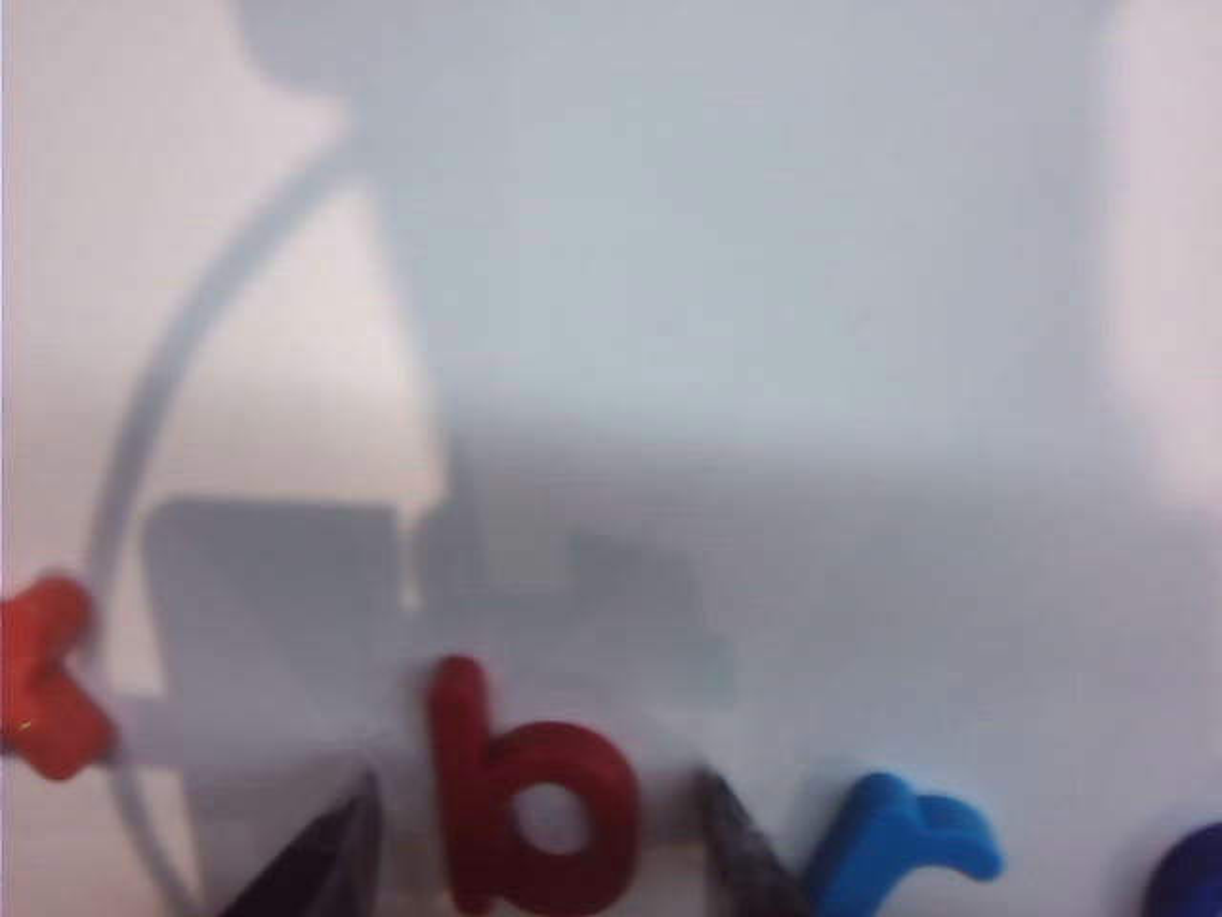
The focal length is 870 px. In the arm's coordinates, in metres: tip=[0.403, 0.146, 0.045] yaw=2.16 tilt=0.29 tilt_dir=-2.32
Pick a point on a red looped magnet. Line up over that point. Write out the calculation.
Red looped magnet: pixel (58, 726)
Spot straight below the gripper: (548, 767)
Gap right in the picture: about -0.056 m
Gap up in the picture: about 0.004 m
Picture right, in the arm's axes = (cos(yaw), sin(yaw)) = (cos(2.16), sin(2.16)) = (-0.556, 0.831)
Picture up, in the arm's axes = (-sin(yaw), cos(yaw)) = (-0.831, -0.556)
Move = gap right * picture right + gap up * picture up = -0.056 * (-0.556, 0.831) + 0.004 * (-0.831, -0.556) = (0.028, -0.049) m
Target = tip + move = (0.403, 0.146) + (0.028, -0.049) = (0.431, 0.097) m
Length of the move = sqrt(0.028^2 + (-0.049)^2) = 0.056 m
Lined up before moving (within 0.02 m)? 0.056 >= 0.02, so no
